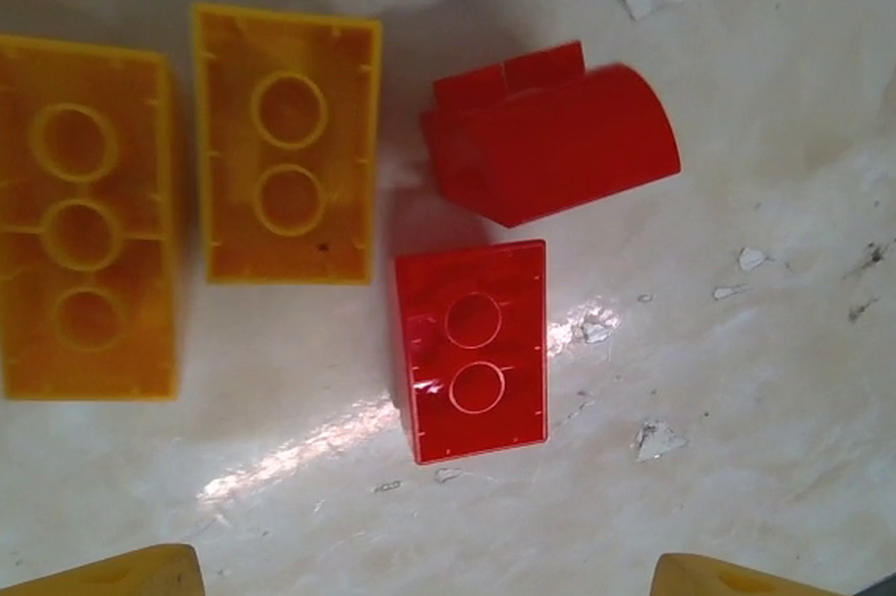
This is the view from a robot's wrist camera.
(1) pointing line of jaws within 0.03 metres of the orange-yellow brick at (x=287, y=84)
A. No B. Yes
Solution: A
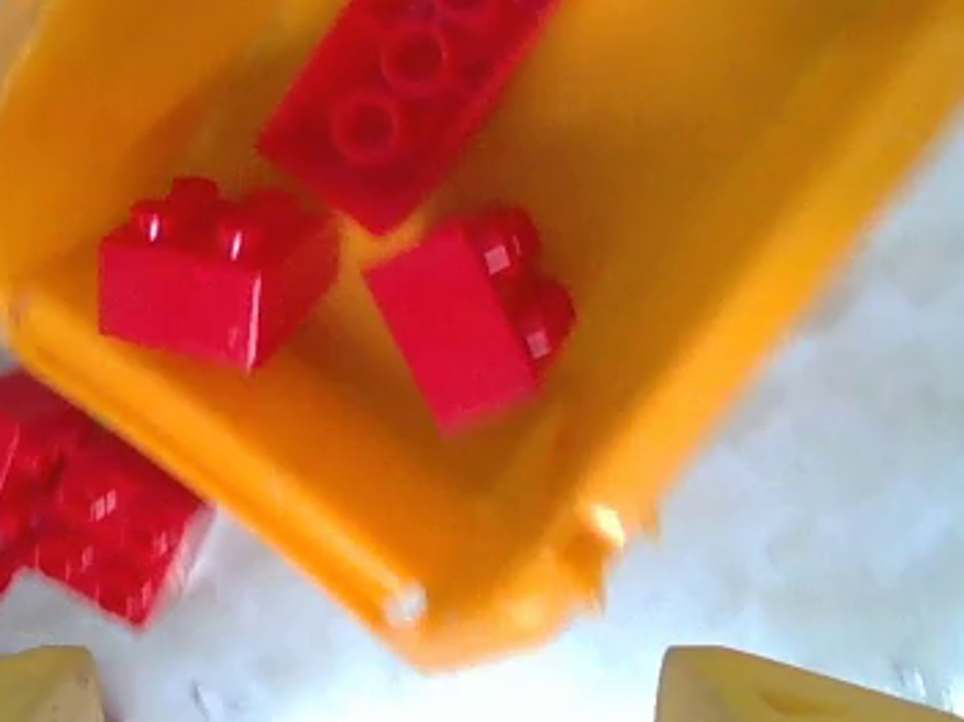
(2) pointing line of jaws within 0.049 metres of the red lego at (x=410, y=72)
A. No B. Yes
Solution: B
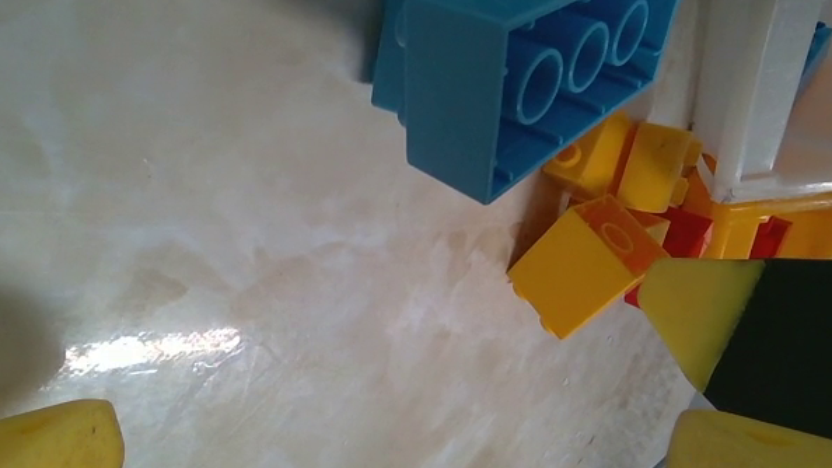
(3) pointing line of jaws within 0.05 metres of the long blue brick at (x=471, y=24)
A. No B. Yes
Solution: A
